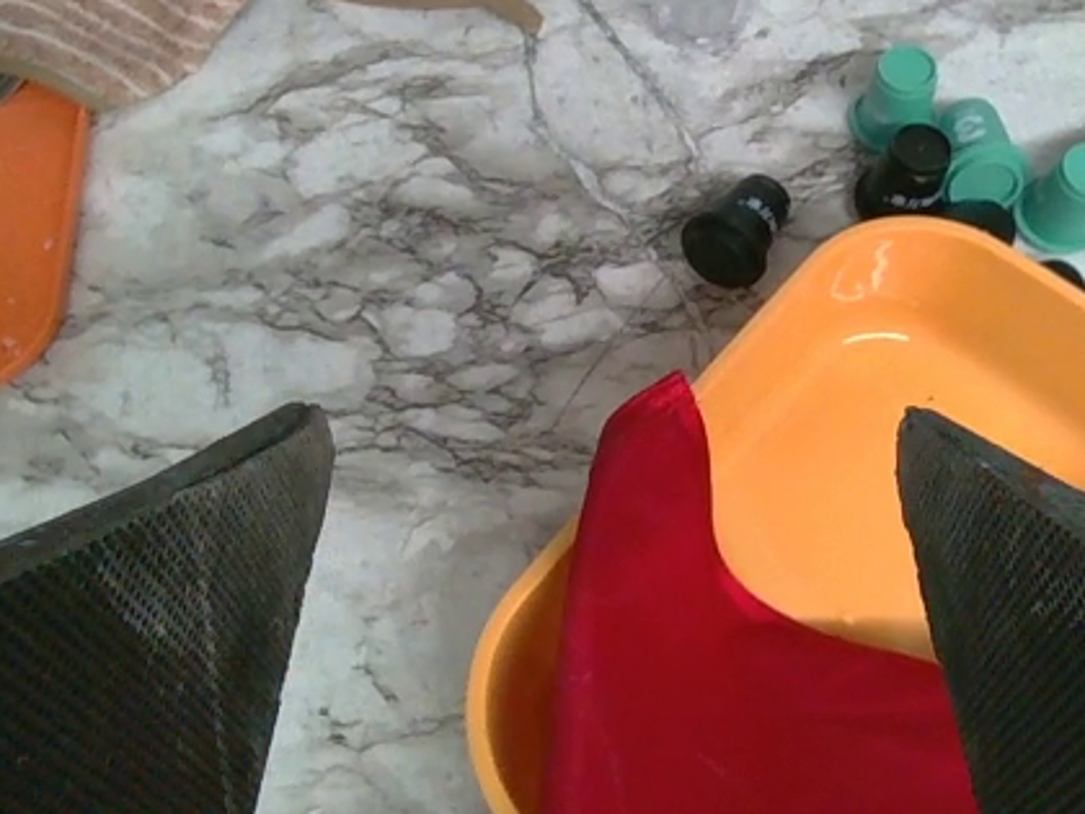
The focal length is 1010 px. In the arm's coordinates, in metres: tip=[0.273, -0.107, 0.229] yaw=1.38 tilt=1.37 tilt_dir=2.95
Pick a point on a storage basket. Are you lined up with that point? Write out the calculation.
Storage basket: at (1008, 264)
Where the gripper would land, going straight down: (603, 631)
Error right in the picture ≈ 0.139 m
Error up in the picture ≈ 0.120 m
Picture right, in the arm's axes = (cos(yaw), sin(yaw)) = (cos(1.38), sin(1.38)) = (0.190, 0.982)
Picture up, in the arm's axes = (-sin(yaw), cos(yaw)) = (-0.982, 0.190)
Move = error right * picture right + error up * picture up = 0.139 * (0.190, 0.982) + 0.120 * (-0.982, 0.190) = (-0.091, 0.159) m
Goal = tip + move = (0.273, -0.107) + (-0.091, 0.159) = (0.182, 0.052) m
Length of the move = sqrt((-0.091)^2 + 0.159^2) = 0.183 m
Lined up (within 0.02 m)? 0.183 >= 0.02, so no
